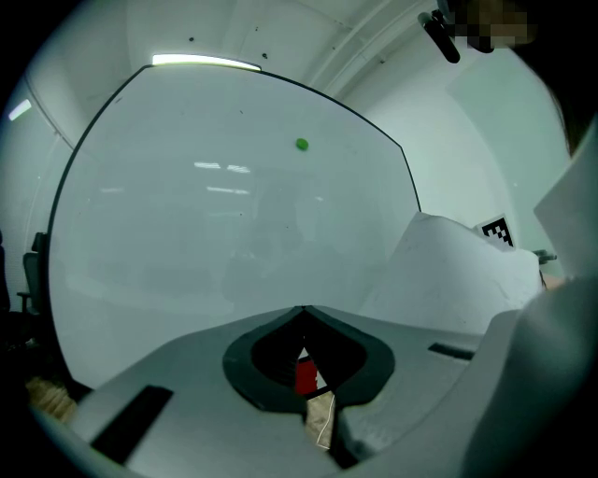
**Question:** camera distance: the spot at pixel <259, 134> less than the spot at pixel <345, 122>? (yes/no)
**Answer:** yes

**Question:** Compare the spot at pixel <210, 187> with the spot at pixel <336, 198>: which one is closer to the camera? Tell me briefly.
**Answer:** The spot at pixel <210, 187> is nearer.

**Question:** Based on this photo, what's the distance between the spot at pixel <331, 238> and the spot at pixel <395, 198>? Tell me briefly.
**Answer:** It comes to 35.9 cm.

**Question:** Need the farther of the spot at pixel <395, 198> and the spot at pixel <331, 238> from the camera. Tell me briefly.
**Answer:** The spot at pixel <395, 198>, by depth.

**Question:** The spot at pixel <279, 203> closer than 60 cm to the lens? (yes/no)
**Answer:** yes

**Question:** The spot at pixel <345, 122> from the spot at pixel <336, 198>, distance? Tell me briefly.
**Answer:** It's about 33.7 cm.

